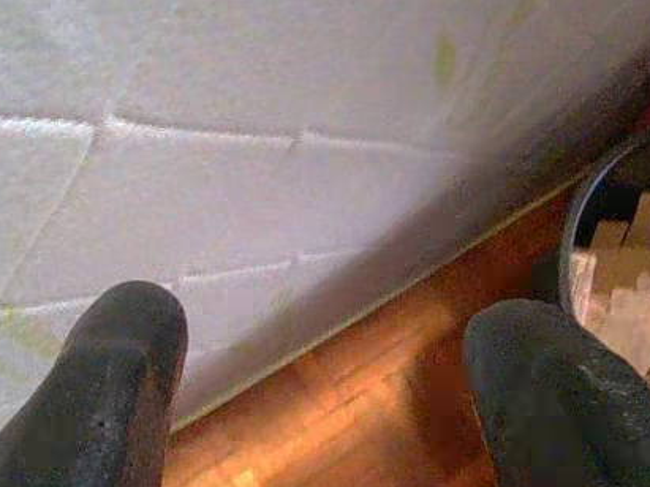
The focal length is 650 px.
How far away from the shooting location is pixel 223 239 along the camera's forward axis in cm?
34.7

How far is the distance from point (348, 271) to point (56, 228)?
33.8cm

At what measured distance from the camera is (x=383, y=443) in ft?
2.210

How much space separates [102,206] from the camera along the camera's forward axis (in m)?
0.254

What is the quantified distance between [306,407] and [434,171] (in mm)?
327

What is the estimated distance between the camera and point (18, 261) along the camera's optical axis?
0.250m

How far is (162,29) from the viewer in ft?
0.648

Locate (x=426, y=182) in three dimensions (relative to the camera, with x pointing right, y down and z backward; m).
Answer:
(0.071, -0.043, -0.470)

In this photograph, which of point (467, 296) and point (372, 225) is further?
point (467, 296)

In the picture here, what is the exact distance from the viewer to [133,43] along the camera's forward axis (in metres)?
0.195

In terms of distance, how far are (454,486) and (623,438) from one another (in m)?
0.645

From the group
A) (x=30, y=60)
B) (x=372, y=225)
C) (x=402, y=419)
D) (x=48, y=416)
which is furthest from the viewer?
(x=402, y=419)

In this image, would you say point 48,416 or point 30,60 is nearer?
point 48,416

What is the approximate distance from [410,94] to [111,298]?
269 millimetres

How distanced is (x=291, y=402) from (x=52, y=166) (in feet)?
1.655

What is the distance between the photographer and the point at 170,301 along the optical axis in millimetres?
100

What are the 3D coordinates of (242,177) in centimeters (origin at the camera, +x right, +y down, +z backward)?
(-3.9, -3.1, -30.4)

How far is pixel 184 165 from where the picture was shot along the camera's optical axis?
26.6cm

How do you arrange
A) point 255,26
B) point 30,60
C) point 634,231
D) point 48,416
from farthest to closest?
point 634,231
point 255,26
point 30,60
point 48,416

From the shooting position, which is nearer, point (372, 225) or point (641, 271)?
point (372, 225)

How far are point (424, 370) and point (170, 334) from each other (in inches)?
25.08

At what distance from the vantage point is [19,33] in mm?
168

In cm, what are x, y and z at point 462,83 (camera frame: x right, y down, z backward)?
(7.5, -8.8, -36.7)
